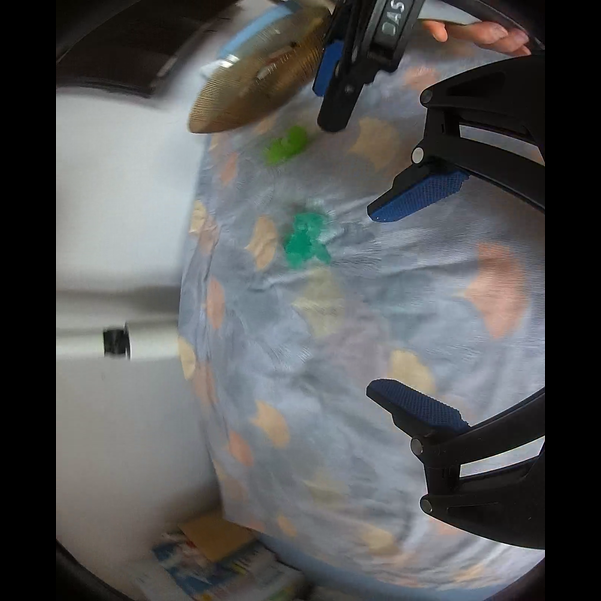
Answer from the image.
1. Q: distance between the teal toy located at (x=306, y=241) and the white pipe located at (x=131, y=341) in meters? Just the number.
0.209
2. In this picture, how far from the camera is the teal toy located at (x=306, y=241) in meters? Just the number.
0.177
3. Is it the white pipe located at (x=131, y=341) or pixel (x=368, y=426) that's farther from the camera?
white pipe located at (x=131, y=341)
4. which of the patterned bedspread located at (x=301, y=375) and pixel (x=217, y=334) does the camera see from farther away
pixel (x=217, y=334)
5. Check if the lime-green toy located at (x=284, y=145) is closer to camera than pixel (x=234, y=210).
yes
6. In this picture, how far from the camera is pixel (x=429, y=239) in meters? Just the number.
0.131
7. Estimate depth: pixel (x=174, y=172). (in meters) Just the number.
0.304
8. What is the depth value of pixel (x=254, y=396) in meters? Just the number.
0.214
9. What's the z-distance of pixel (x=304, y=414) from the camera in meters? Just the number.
0.189
